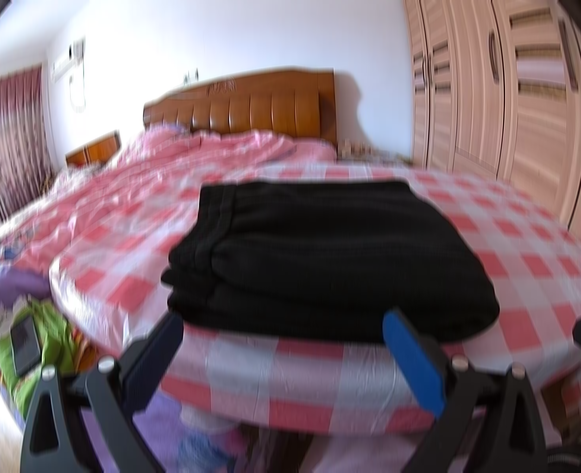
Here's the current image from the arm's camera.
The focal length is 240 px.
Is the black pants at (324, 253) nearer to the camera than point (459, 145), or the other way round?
black pants at (324, 253)
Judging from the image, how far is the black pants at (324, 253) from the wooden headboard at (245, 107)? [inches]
71.9
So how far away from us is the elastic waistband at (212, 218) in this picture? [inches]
10.5
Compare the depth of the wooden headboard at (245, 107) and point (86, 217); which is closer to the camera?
point (86, 217)
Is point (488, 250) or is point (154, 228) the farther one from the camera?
point (154, 228)
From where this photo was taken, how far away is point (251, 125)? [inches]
67.1
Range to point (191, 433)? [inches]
7.2
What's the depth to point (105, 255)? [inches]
13.2
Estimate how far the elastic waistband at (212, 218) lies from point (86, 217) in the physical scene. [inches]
21.6
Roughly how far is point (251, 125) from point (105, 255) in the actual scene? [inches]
64.0
